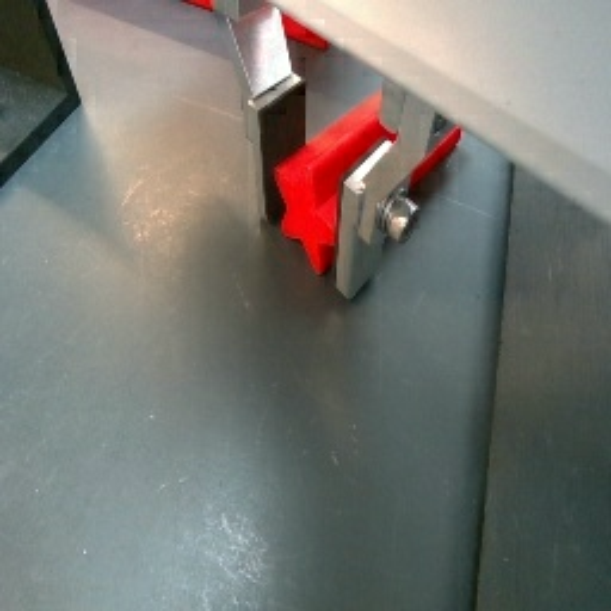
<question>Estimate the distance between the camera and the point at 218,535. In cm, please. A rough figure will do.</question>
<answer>11</answer>
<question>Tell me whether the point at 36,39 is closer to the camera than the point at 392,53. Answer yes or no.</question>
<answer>No.</answer>
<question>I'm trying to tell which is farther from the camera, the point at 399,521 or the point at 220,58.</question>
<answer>point at 220,58</answer>
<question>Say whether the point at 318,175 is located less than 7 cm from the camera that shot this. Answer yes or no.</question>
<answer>No.</answer>
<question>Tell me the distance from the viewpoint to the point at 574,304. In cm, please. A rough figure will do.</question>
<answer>12</answer>
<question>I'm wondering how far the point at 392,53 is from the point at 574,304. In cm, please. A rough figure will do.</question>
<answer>9</answer>
